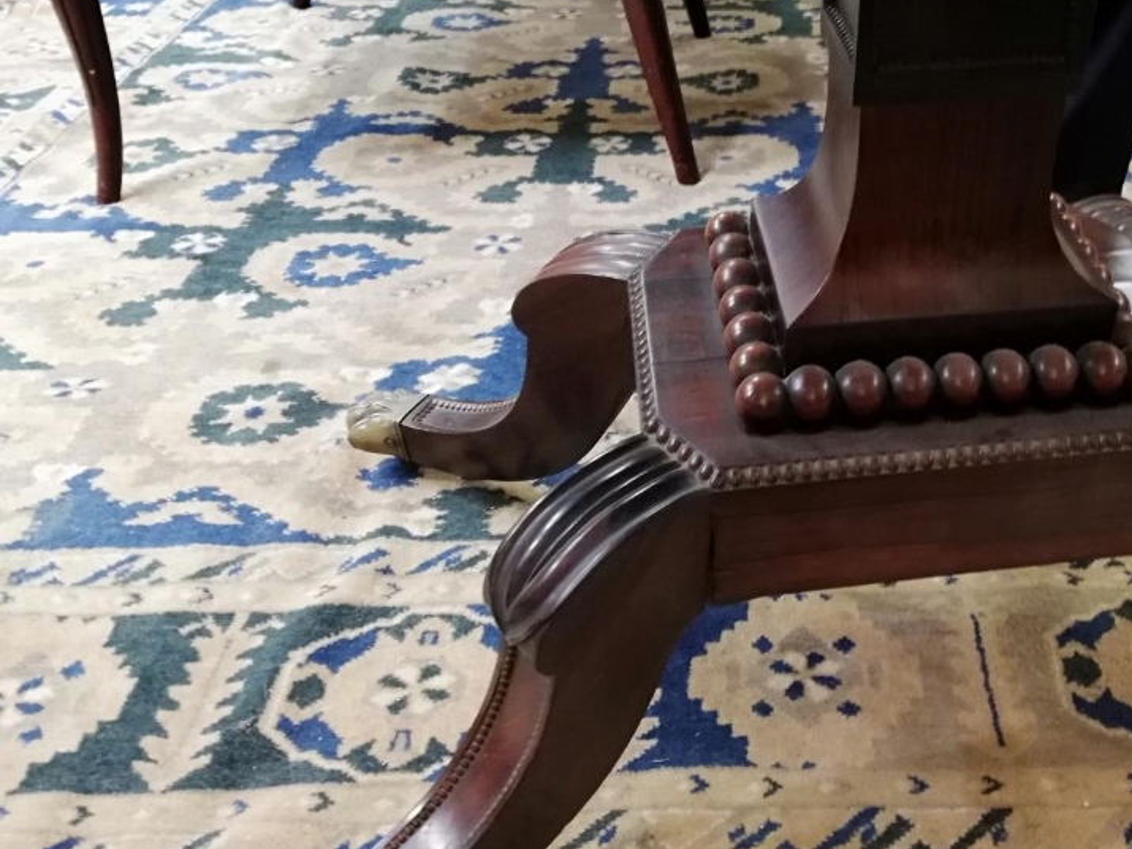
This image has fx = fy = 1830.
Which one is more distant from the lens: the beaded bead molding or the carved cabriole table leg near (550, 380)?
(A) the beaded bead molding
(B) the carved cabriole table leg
B
